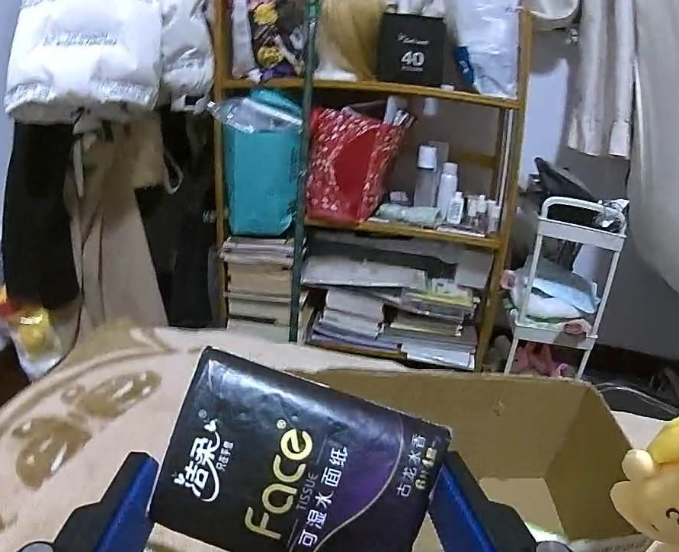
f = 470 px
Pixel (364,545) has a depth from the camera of 10cm.
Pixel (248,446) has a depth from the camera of 10cm.
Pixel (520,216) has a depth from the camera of 109cm.
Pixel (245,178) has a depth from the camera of 103cm.
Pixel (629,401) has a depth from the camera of 115cm.
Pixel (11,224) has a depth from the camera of 88cm.
